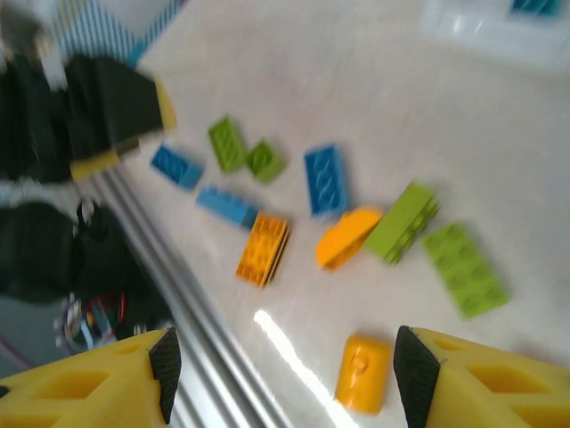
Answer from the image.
Operator: From the camera's view, which side of the green brick near 477,292 should I push, left or right, to slide it toward the green lego near 226,140?
Robot: right
Operator: If the green lego near 226,140 tows the green brick near 477,292 behind it, which way is the pair heading in the image, right or left?
Robot: left
Operator: Working up from the photo's lower edge, would the green lego near 226,140 be met sooner than the green brick near 477,292?
Robot: no
